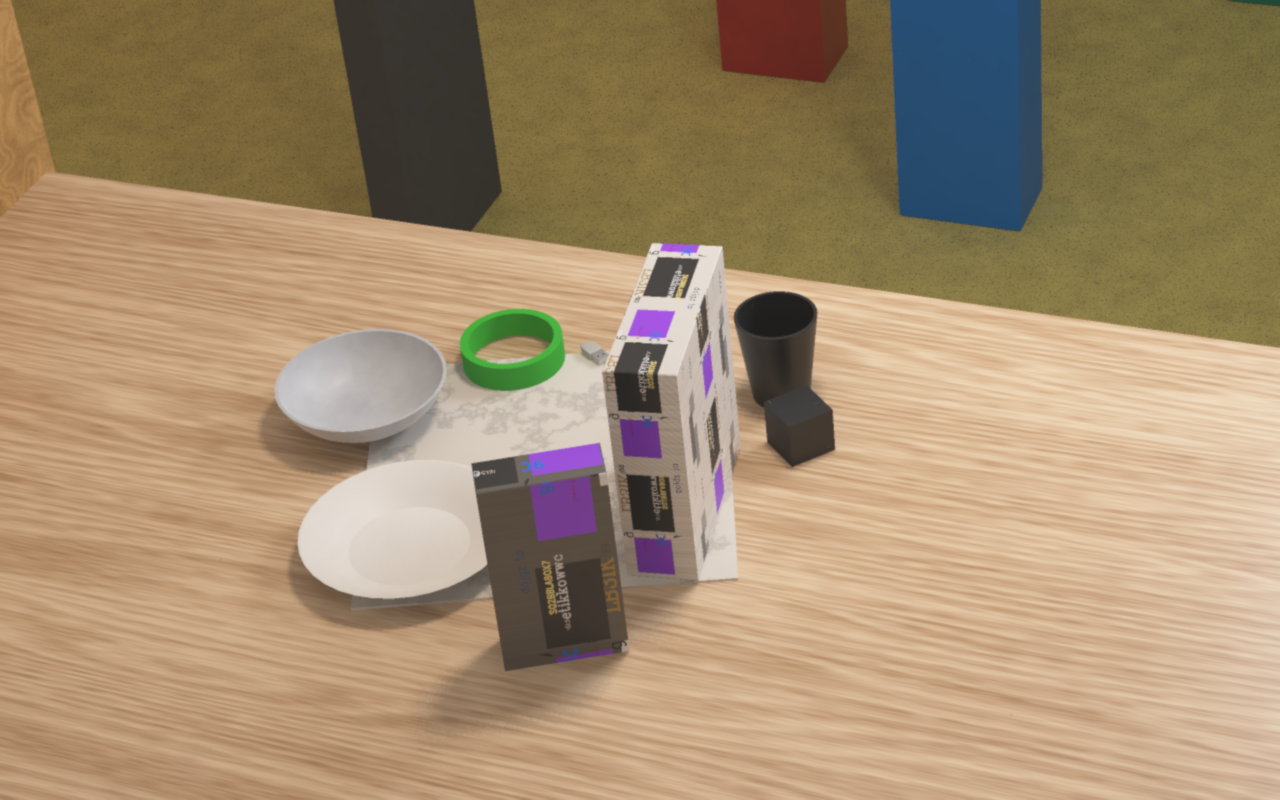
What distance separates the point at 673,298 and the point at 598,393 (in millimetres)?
269

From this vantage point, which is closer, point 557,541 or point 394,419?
point 557,541

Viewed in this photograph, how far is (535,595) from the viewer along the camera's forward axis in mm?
2069

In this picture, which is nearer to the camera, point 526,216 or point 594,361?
point 594,361

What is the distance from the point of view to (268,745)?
2.07 metres

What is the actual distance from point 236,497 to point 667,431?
1.419 feet

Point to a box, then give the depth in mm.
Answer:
(672, 410), 2072 mm

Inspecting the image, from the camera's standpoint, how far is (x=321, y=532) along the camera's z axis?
2240 millimetres

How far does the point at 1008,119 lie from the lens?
403.0 cm

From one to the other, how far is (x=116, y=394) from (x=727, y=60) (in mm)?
2294

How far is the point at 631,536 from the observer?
215.7 centimetres

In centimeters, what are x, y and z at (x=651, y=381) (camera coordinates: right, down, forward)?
(0.9, -1.4, 206.0)

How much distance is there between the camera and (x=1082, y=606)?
2.11m

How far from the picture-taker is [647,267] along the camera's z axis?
2.17 m

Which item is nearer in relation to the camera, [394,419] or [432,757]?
[432,757]

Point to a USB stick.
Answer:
[594,352]

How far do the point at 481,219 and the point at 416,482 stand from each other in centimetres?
206.2

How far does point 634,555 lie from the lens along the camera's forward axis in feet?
7.12

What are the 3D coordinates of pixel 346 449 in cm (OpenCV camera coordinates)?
(-25.1, 4.2, 235.7)
